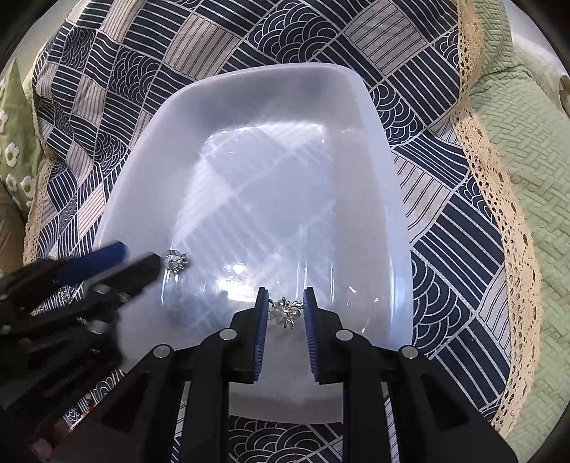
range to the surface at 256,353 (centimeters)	7
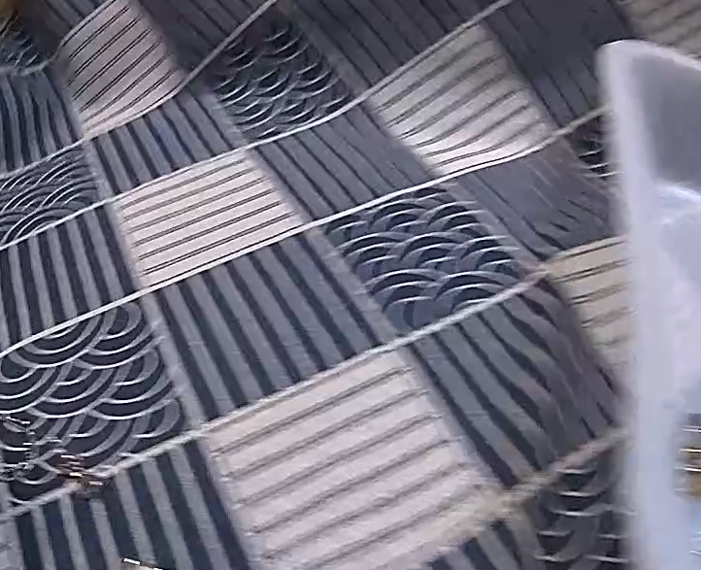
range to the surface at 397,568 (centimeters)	16
